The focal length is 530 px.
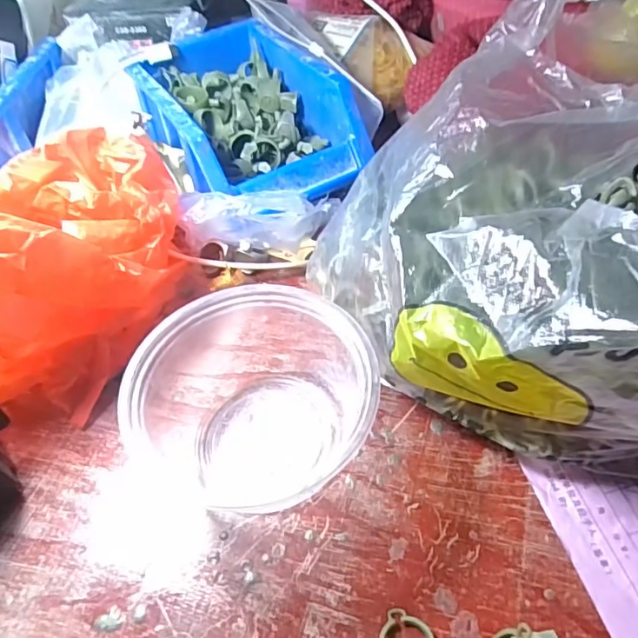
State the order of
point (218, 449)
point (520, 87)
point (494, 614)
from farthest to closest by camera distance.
point (218, 449)
point (520, 87)
point (494, 614)

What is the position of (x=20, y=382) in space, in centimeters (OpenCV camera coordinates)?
(-16.8, 3.6, 29.9)

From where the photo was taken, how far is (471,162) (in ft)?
0.793

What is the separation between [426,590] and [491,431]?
0.080 m

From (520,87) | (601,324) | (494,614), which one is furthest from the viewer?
(520,87)

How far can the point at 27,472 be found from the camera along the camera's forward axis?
28.9cm

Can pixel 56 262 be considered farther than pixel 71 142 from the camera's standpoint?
No

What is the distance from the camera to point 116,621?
0.239 meters

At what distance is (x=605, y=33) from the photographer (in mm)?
288

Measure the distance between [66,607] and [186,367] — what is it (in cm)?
13.4

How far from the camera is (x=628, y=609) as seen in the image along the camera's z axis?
0.746 feet

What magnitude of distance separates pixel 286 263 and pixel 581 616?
0.848ft

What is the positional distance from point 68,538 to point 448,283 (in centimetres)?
22.2

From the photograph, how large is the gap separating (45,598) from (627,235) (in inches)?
11.35

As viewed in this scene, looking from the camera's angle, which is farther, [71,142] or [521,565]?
[71,142]

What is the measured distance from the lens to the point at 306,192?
374mm

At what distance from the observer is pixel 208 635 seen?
23.2 centimetres

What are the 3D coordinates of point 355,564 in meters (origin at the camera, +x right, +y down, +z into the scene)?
(0.017, 0.114, 0.247)

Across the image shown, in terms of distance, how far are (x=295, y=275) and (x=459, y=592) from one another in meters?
0.218

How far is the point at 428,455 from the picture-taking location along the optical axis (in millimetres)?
278

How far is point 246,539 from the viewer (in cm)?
25.8

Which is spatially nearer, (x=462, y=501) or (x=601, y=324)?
(x=601, y=324)

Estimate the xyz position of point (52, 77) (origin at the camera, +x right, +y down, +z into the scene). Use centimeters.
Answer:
(-23.3, -21.1, 46.6)
